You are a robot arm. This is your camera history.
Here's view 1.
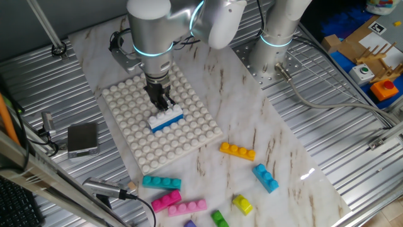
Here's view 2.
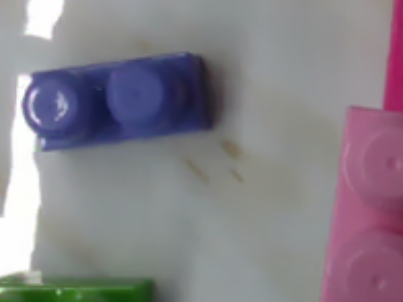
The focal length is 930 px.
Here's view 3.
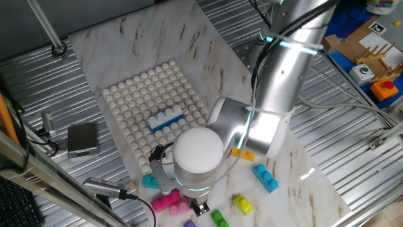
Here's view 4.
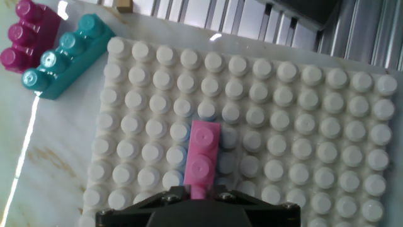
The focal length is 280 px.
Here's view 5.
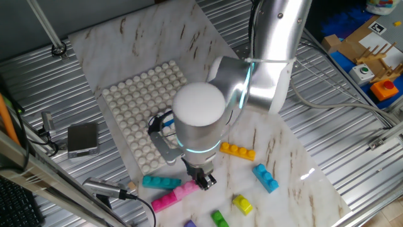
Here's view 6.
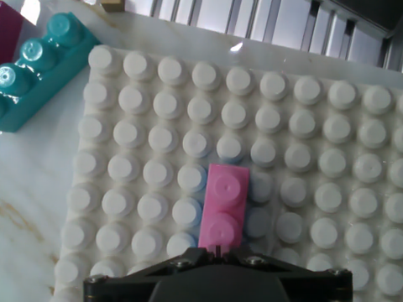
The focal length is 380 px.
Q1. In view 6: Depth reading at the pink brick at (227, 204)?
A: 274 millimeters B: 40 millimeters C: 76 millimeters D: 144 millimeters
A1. A

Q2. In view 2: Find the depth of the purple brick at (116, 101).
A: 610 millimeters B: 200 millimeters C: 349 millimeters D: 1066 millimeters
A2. C

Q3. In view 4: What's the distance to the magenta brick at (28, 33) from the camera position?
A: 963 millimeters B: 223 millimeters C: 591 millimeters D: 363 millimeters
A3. D

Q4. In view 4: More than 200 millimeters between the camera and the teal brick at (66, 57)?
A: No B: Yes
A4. B

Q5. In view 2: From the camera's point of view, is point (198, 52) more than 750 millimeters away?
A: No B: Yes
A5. A

